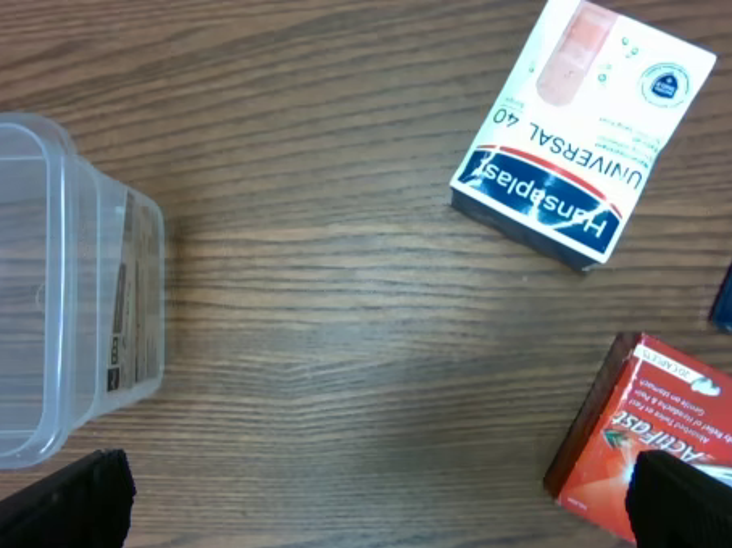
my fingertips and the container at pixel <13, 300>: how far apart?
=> 11.5 in
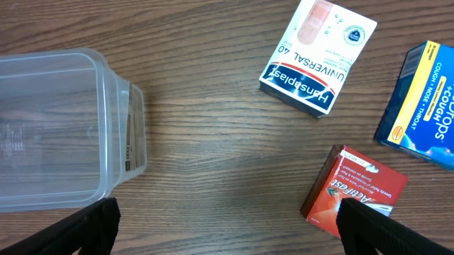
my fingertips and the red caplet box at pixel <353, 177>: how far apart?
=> 7.4 in
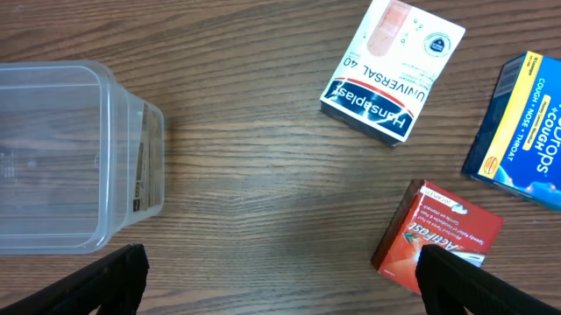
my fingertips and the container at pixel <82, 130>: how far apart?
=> 11.7 in
